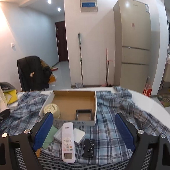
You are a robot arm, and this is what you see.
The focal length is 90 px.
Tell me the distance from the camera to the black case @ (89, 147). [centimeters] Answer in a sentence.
The black case @ (89, 147) sits about 22.9 cm away.
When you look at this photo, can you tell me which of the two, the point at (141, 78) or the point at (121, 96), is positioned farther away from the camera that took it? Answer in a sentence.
The point at (141, 78) is deeper.
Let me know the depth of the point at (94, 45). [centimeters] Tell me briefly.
Close to 159.1 cm.
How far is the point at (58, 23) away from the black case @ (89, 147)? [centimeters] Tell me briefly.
Close to 482.2 cm.
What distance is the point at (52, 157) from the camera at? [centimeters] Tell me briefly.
About 19.9 cm from the camera.
